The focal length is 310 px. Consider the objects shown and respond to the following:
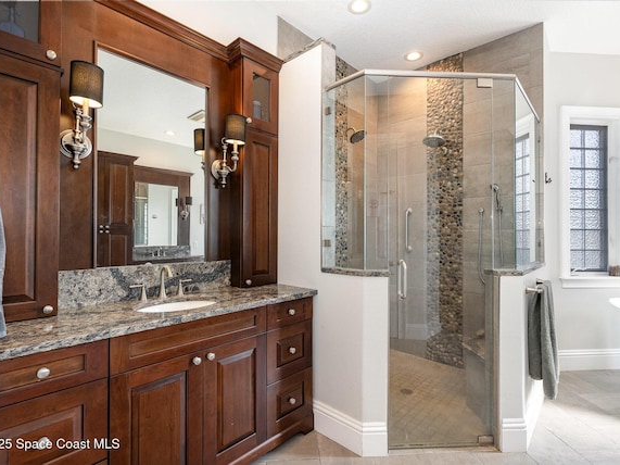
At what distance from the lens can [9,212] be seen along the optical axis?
4.34 feet

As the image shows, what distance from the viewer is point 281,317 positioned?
6.17ft

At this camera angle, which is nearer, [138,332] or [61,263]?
[138,332]

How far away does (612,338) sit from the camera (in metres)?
2.94

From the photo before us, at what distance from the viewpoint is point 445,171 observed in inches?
102

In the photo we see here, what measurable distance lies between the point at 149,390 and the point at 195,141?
1.48 meters

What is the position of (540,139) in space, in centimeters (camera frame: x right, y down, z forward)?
(198, -80, 264)

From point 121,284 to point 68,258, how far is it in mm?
272

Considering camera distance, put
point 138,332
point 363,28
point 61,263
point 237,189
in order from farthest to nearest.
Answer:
point 363,28 → point 237,189 → point 61,263 → point 138,332

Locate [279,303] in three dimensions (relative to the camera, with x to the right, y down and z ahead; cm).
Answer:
(-18, 42, 187)

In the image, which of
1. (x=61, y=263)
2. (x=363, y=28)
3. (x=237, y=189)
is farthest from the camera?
(x=363, y=28)

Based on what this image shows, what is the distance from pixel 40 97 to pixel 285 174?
4.48ft

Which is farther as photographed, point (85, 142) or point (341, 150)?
point (341, 150)

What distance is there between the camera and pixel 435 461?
1.76 metres

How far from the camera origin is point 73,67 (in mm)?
1487

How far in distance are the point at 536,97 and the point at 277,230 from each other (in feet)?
8.03

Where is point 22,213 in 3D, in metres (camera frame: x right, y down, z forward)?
(-1.20, -0.08, 1.35)

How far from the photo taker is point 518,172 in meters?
2.24

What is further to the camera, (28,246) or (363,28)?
(363,28)

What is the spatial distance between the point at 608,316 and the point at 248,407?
344 centimetres

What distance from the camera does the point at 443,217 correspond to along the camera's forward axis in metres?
2.59

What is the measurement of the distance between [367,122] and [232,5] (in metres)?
1.28

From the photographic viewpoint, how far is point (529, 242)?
2368 millimetres
